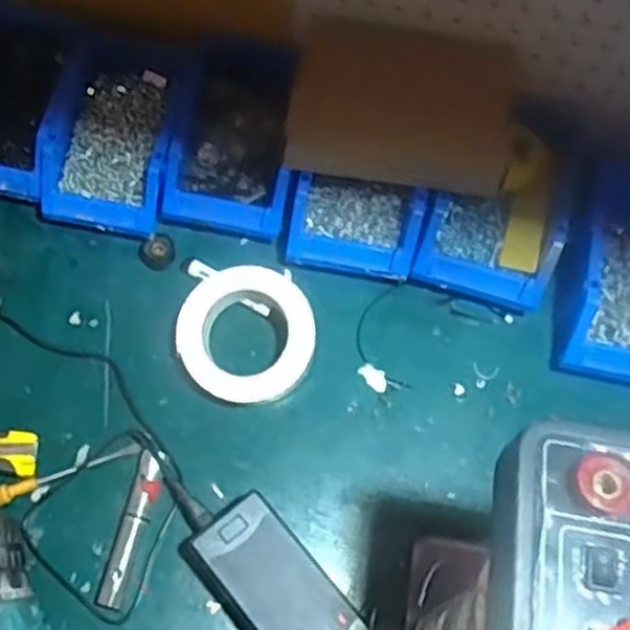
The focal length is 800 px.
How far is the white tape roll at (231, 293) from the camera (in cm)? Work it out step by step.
Edges: (173, 335), (316, 335)
True span ≈ 12.6 cm
Span in the image = 316 − 173 = 143 px
Distance = focal length × true span / span in the image = 800 × 12.6 / 143 = 70.5 cm
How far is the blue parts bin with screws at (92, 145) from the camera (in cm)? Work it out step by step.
Edges: (125, 43), (87, 228)
True span ≈ 18.7 cm
Span in the image = √((125 − 87)² + (228 − 43)²) = 189 px
Distance = focal length × true span / span in the image = 800 × 18.7 / 189 = 79.2 cm
